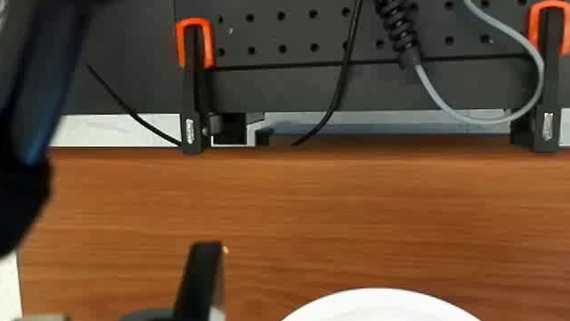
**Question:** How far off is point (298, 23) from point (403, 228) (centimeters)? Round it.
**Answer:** 19

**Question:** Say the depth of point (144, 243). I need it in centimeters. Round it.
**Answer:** 57

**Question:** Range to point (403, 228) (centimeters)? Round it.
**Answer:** 51

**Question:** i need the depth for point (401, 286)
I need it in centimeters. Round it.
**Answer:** 51

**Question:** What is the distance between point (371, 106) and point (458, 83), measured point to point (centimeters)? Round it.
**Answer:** 7

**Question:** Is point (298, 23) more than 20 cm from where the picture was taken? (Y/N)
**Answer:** Y.

